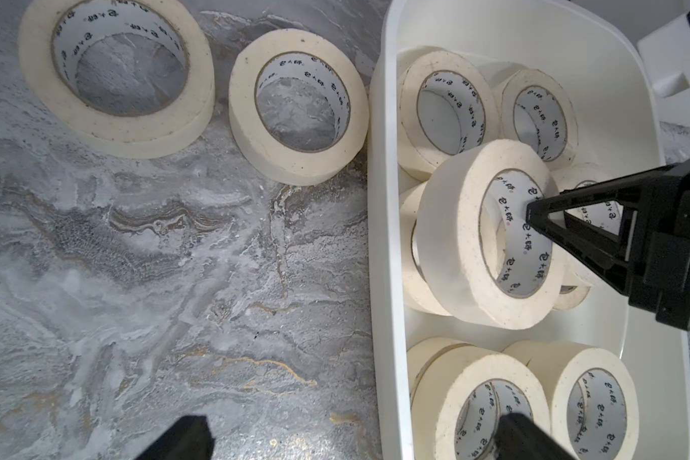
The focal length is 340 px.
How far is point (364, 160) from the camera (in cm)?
33.0
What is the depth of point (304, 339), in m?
0.29
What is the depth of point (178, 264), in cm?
26.3
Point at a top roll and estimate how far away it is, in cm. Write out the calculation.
Location: (90, 7)
Edges: (64, 122), (178, 2)
Apparent span = sqrt((178 - 64)^2 + (122 - 2)^2) = 166 px
Real span ≈ 11.4 cm
Depth = focal length * real span / apparent span = 340 * 11.4 / 166 = 23.3 cm
